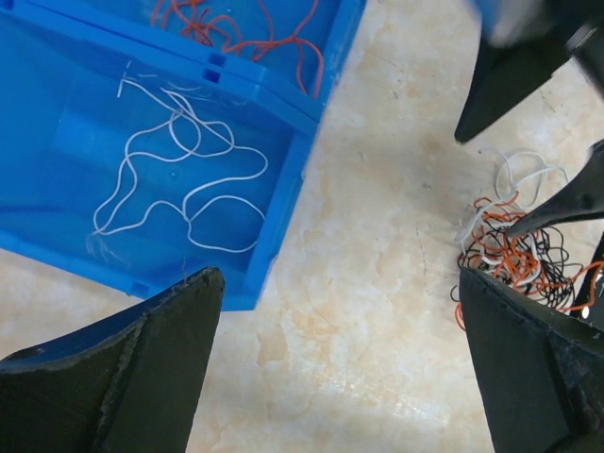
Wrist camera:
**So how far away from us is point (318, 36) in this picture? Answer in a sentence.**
Point (318, 36) is at a depth of 35.7 centimetres.

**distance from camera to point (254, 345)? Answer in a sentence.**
Relative to the camera, point (254, 345) sits at a depth of 37.6 centimetres.

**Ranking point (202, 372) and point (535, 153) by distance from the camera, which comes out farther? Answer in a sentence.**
When point (202, 372) and point (535, 153) are compared by camera distance, the farther is point (535, 153).

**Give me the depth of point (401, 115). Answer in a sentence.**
Looking through the camera, point (401, 115) is about 35.5 centimetres away.

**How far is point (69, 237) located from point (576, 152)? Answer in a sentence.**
Point (576, 152) lies at a distance from point (69, 237) of about 42.1 centimetres.

